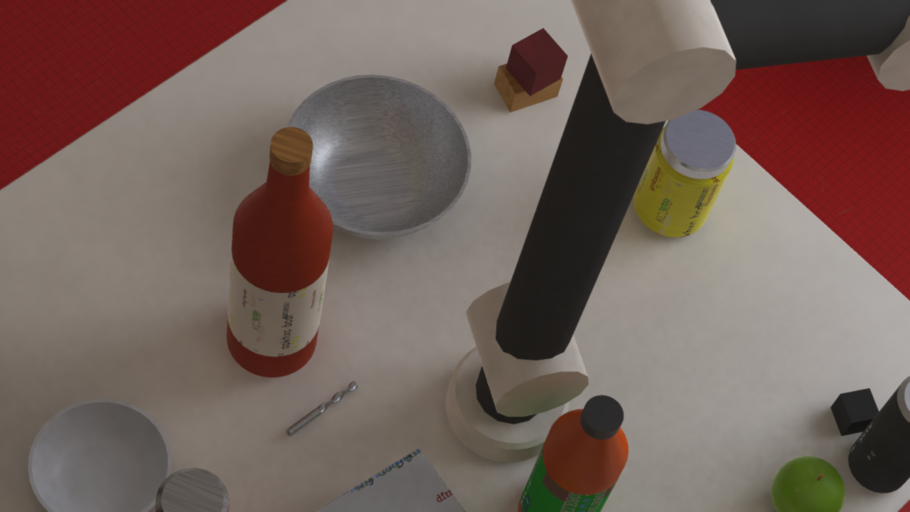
Question: Find the real distance, not the image one, between the bottle near column 579, row 460 and the spot at pixel column 10, row 170.
Answer: 1.43 metres

Question: Guess how far the spot at pixel column 317, row 166 is from the lens.
Answer: 1.65 metres

Question: distance from camera to the jar near column 685, row 173?
Answer: 1.59 metres

Question: Checking: how far is the spot at pixel column 574, row 116 from my camera right now?
Answer: 1.18 metres

Question: What's the camera depth reading for the bottle near column 579, row 460?
Answer: 1.39 metres

